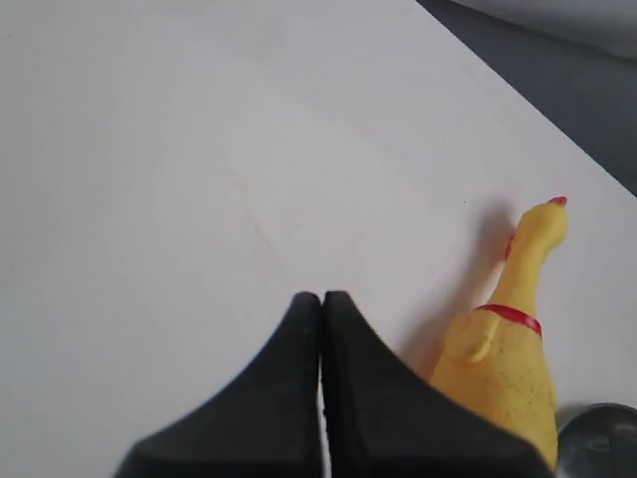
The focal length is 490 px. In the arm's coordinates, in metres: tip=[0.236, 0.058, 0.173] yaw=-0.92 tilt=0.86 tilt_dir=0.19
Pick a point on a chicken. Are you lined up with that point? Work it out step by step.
Chicken: pixel (508, 349)
Going straight down, the gripper lands at: (161, 389)
Error right in the picture ≈ 0.215 m
Error up in the picture ≈ 0.028 m
Picture right, in the arm's axes = (cos(yaw), sin(yaw)) = (cos(-0.92), sin(-0.92)) = (0.606, -0.796)
Picture up, in the arm's axes = (-sin(yaw), cos(yaw)) = (0.796, 0.606)
Move = error right × picture right + error up × picture up = 0.215 × (0.606, -0.796) + 0.028 × (0.796, 0.606) = (0.153, -0.154) m
New position = tip + move = (0.236, 0.058) + (0.153, -0.154) = (0.389, -0.096) m
Distance to move = √(0.153² + (-0.154)²) = 0.217 m
Lined up (within 0.02 m)? 0.217 ≥ 0.02, so no
